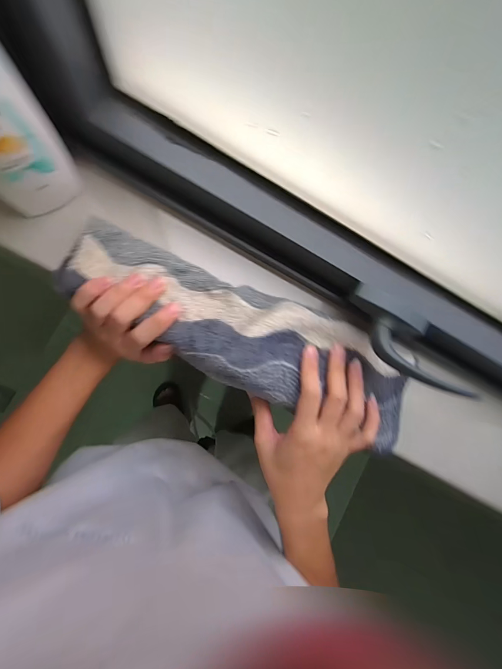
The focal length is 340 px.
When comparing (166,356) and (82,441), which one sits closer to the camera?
(166,356)

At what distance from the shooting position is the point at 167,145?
0.292 meters

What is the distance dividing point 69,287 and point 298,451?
0.866ft

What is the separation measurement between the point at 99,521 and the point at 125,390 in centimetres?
125.3

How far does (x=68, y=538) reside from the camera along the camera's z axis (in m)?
0.237

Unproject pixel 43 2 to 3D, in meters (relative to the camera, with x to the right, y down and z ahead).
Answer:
(-0.123, -0.196, 0.199)

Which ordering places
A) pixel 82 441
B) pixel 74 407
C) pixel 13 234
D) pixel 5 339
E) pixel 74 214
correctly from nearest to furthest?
pixel 13 234, pixel 74 214, pixel 74 407, pixel 5 339, pixel 82 441

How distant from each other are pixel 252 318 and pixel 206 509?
0.725 ft

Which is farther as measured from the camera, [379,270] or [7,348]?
[7,348]

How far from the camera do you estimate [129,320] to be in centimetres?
30.9

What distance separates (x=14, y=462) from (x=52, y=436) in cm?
3.9

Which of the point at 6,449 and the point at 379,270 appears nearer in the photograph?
the point at 379,270

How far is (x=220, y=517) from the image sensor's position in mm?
365

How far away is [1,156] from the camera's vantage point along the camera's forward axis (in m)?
0.232

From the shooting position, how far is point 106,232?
12.15 inches

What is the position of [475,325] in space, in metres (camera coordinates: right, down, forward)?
(0.215, -0.009, 0.321)

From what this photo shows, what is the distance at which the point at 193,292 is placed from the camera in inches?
12.76

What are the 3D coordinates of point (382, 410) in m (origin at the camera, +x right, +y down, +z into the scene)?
(0.137, 0.079, 0.350)

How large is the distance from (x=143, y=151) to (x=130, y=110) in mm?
31

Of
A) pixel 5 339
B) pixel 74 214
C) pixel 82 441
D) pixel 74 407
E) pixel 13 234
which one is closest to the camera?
pixel 13 234

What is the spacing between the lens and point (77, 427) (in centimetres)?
136.2

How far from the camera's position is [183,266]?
322 mm

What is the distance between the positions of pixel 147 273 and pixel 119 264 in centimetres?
2.6
